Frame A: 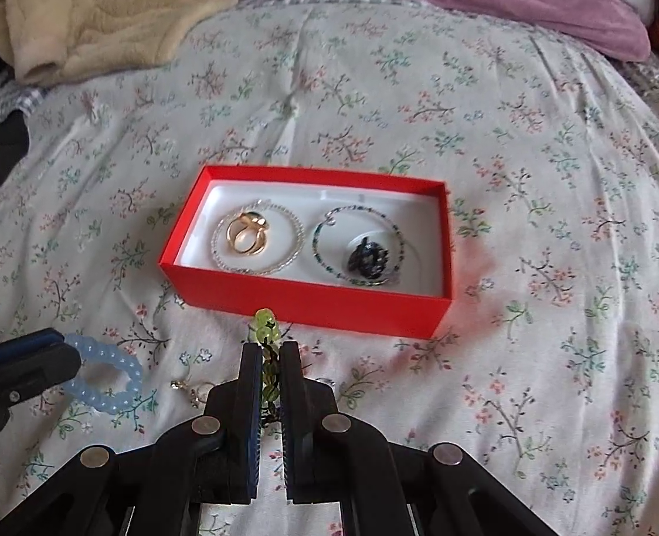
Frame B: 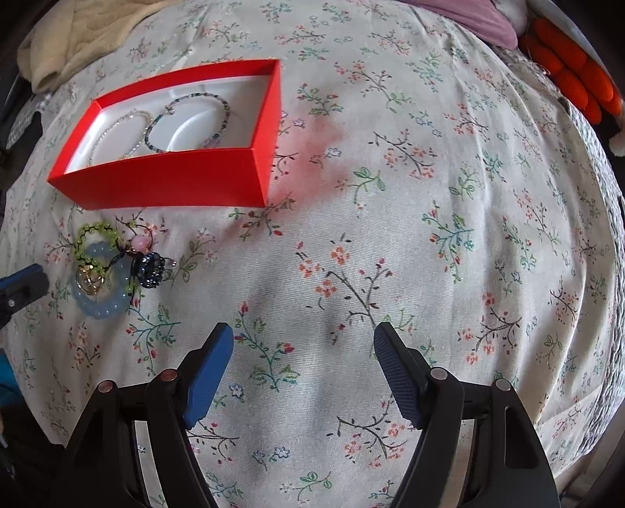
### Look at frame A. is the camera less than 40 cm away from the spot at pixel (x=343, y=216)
yes

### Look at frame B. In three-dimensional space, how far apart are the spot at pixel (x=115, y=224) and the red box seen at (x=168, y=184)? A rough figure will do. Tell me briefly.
7 cm

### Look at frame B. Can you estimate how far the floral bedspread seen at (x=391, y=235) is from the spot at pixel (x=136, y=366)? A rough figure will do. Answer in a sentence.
My estimate is 19 cm.

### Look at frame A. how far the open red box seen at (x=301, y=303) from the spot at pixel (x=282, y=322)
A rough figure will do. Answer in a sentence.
It's about 4 cm.

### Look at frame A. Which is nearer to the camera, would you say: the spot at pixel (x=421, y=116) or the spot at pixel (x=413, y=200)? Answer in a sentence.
The spot at pixel (x=413, y=200) sits closer.

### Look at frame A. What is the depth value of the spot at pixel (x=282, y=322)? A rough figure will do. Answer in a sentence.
It's roughly 25 cm from the lens.

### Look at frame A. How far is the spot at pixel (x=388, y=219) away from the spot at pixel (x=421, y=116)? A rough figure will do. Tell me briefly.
Estimated: 17 cm.

